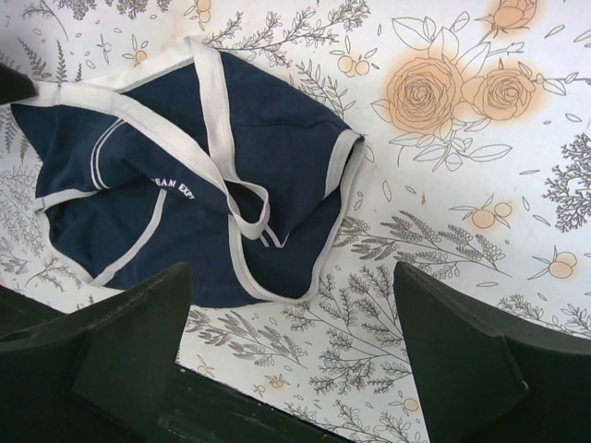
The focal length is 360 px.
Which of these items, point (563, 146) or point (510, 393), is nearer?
point (510, 393)

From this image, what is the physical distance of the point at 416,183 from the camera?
0.691 feet

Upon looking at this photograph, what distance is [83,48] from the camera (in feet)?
0.897

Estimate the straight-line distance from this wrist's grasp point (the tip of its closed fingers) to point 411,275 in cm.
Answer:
4.7

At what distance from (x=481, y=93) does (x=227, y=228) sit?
170 mm

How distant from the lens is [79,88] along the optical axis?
0.270 meters

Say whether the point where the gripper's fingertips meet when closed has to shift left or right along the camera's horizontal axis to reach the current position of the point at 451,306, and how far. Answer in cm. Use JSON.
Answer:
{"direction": "right", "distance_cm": 4.3}

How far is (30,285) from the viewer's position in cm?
34.2

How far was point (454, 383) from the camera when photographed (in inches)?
3.67

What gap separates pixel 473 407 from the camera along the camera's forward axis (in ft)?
0.274

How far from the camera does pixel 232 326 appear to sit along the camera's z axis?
27.2 cm

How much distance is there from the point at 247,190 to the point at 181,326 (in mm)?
109

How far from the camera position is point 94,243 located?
30.0 cm

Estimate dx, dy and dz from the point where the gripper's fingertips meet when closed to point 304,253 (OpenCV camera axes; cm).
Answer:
(0.7, -0.1, 8.8)

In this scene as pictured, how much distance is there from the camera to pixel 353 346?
242mm

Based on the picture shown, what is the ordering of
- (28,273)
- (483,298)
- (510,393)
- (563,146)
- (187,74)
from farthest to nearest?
(28,273), (187,74), (483,298), (563,146), (510,393)

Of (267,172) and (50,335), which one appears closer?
(50,335)

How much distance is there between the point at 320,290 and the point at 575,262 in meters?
0.144

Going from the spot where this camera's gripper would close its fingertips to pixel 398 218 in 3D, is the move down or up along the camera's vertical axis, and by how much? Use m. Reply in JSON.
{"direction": "up", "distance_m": 0.024}

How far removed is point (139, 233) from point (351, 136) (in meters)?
0.179

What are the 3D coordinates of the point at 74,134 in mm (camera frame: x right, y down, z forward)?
(-168, -69, 273)

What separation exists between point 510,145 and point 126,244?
0.892 feet

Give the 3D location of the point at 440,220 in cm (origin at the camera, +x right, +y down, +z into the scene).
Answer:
(8.4, -0.3, 21.0)

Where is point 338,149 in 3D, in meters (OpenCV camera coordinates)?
(0.024, -0.043, 0.204)

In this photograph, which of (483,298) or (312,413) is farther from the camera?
(312,413)

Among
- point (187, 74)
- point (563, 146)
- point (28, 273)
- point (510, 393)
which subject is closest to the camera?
point (510, 393)

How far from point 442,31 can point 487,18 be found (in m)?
0.021
